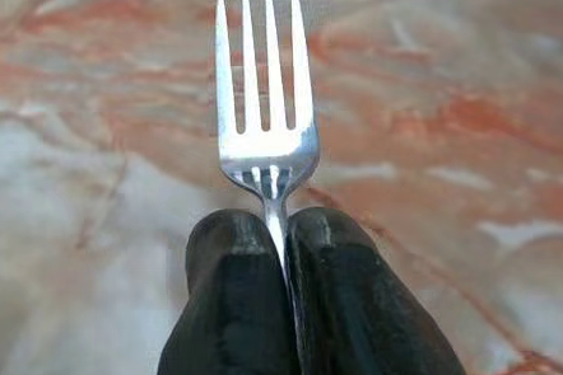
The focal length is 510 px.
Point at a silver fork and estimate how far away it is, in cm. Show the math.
Pixel: (269, 160)
Edge pixels: (218, 133), (315, 127)
Size in the image = sqrt((315 - 218)^2 + (133 - 127)^2) = 97 px
Actual size ≈ 2.5 cm
Distance from the camera = focal length * actual size / size in the image = 510 * 2.5 / 97 = 13.1 cm
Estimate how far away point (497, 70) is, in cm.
24.7
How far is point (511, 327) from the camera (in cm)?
15.0
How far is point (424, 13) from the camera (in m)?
0.28
